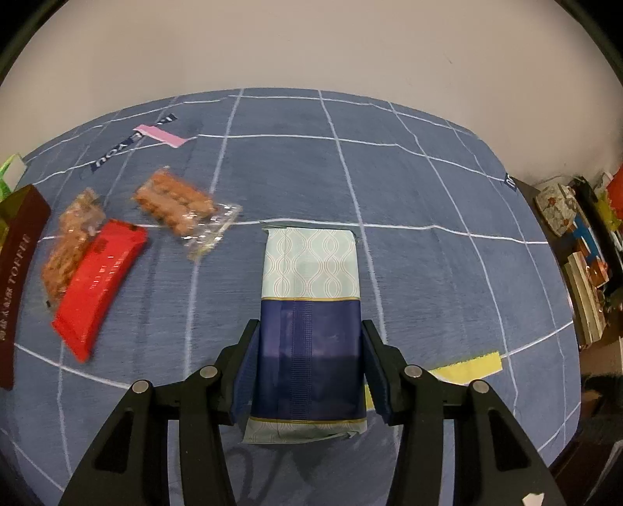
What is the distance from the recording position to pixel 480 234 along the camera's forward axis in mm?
211

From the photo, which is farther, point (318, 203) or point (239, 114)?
point (239, 114)

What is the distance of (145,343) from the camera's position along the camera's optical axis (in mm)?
124

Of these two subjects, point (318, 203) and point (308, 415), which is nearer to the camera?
point (308, 415)

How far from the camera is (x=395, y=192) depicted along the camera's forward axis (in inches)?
8.56

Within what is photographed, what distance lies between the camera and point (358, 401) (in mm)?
93

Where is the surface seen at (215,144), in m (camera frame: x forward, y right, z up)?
(0.222, -0.102, 0.131)

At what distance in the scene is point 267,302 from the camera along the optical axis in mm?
119

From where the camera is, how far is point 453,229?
8.14 inches

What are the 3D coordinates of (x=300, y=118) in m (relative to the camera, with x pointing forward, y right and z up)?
(0.264, -0.013, 0.186)

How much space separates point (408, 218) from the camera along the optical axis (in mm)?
203

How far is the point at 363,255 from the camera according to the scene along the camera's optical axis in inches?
6.96

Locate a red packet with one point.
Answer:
[99, 288]

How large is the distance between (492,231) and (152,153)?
0.400 metres

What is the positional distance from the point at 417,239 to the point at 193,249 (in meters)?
0.181

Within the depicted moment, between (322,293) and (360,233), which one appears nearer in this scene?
(322,293)

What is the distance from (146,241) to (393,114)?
1.236 feet

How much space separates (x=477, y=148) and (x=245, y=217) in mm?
420
